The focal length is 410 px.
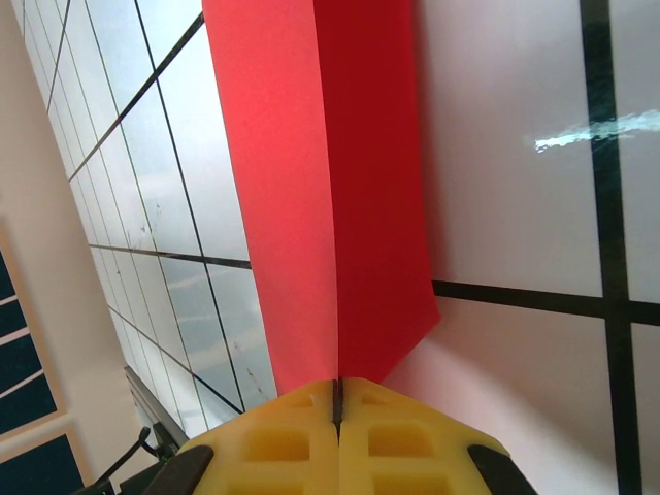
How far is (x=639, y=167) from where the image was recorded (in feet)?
0.202

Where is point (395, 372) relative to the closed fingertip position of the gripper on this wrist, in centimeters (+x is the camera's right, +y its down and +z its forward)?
(1.8, 0.2, 2.9)

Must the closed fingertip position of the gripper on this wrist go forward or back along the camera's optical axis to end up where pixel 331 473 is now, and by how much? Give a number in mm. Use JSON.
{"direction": "back", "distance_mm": 37}

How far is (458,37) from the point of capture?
0.078 metres

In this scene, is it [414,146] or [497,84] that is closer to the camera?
[497,84]

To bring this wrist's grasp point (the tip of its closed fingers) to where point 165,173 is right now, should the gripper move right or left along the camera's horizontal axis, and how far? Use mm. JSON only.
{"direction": "left", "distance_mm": 100}

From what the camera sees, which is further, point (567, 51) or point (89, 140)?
point (89, 140)

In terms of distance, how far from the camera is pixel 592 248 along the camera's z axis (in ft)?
0.230

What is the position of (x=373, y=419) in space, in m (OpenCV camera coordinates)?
(0.008, 0.029, 0.071)

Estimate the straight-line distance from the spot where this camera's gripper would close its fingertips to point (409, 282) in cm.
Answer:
3.3

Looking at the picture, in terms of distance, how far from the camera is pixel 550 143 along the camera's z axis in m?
0.071

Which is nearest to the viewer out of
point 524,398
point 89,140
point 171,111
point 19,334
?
point 524,398

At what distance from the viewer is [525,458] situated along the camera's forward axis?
3.67 inches

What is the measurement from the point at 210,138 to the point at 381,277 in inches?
4.59

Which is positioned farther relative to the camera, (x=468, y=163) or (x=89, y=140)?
(x=89, y=140)

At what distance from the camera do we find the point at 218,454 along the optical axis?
0.061 metres

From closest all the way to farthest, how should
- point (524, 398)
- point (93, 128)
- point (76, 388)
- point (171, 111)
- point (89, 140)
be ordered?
point (524, 398)
point (171, 111)
point (93, 128)
point (89, 140)
point (76, 388)

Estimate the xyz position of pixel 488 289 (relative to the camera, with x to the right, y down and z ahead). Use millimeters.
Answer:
(35, 8, 89)

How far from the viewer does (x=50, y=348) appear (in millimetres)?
642

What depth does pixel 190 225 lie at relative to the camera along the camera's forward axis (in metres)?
0.232

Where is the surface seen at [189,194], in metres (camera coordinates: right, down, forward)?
(-0.076, -0.031, 0.220)

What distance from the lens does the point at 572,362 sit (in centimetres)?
7.8

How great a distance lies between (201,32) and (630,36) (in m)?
0.148

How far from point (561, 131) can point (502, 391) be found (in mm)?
58

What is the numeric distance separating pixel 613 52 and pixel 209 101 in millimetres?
147

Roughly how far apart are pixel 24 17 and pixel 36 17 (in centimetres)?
10.2

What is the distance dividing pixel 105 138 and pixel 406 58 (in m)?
0.332
